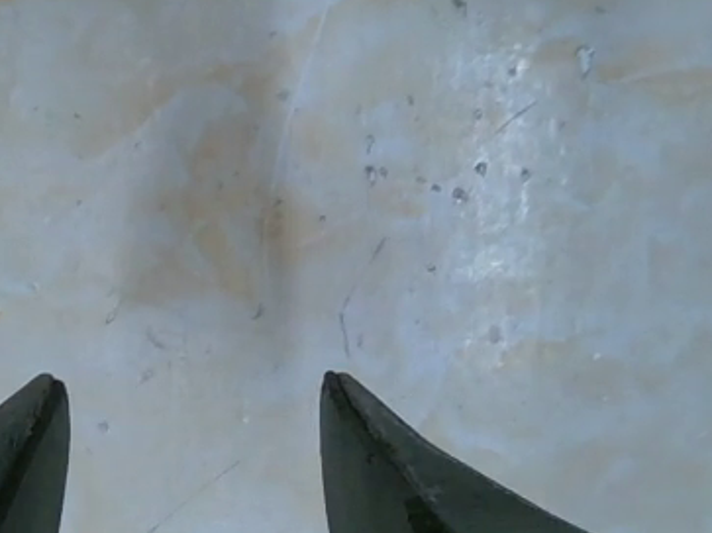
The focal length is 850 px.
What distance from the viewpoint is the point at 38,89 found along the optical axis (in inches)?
7.39

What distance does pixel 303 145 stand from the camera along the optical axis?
19.7 centimetres

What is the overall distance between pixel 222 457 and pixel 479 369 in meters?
0.068

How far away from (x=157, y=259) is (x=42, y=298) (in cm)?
3.1

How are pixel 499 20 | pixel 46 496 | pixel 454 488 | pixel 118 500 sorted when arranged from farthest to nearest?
pixel 118 500 > pixel 499 20 > pixel 46 496 > pixel 454 488

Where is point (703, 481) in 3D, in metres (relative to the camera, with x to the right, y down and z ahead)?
(0.085, 0.054, 0.227)

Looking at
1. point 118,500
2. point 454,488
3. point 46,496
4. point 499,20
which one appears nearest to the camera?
point 454,488

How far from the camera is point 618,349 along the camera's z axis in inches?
8.50

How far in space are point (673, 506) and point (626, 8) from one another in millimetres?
123

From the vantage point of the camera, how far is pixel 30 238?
0.644ft

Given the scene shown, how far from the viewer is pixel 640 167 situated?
20.5cm

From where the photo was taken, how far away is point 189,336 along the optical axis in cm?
20.6

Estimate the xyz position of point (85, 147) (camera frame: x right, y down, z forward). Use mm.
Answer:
(-64, -28, 192)

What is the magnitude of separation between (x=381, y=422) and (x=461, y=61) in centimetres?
10.4

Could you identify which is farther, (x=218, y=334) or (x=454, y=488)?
(x=218, y=334)

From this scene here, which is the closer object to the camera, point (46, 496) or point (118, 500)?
point (46, 496)

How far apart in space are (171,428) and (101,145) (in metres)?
0.074

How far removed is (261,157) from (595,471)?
115 millimetres

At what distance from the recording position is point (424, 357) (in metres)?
0.213

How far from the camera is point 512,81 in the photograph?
19.7cm

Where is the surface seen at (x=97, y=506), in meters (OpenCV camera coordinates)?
(-0.069, 0.064, 0.217)

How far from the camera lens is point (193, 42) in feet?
0.618
